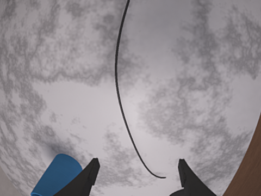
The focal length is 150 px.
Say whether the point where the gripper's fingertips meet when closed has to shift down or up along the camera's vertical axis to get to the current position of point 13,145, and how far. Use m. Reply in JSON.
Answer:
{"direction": "down", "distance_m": 0.066}

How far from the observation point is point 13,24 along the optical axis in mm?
190

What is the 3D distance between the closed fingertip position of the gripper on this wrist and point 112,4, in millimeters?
193

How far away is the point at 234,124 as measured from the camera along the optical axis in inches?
8.13

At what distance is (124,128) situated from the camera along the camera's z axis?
23.1cm

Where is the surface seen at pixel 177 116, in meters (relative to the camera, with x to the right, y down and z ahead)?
(0.071, 0.028, 0.214)

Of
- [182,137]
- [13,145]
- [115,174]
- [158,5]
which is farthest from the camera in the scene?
[13,145]

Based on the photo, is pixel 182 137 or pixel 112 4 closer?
pixel 112 4

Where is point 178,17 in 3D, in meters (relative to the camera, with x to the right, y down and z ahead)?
(0.060, -0.106, 0.165)

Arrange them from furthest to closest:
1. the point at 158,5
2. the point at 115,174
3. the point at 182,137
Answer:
the point at 115,174
the point at 182,137
the point at 158,5

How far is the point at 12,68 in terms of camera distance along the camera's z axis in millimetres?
220

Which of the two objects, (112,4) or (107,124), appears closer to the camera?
(112,4)

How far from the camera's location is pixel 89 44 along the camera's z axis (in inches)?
7.55

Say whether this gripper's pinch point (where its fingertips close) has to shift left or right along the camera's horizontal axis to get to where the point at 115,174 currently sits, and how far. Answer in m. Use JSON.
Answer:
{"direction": "left", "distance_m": 0.041}

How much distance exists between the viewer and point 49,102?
0.233 meters

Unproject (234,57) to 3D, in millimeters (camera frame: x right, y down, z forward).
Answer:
(151, -59, 171)

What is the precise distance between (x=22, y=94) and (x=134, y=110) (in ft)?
0.726

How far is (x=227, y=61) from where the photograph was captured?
6.89 inches

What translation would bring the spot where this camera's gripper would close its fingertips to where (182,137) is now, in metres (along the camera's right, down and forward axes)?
(0.079, 0.007, 0.103)

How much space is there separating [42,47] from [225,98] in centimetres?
30.3

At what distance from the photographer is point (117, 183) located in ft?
0.936

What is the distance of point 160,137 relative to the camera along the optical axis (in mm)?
230

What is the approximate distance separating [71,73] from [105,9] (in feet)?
0.346

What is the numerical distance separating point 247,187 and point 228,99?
1936 millimetres

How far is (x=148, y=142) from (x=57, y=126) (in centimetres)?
16.8

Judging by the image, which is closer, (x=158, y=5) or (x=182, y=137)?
(x=158, y=5)

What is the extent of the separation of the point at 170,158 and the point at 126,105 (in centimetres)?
12.8
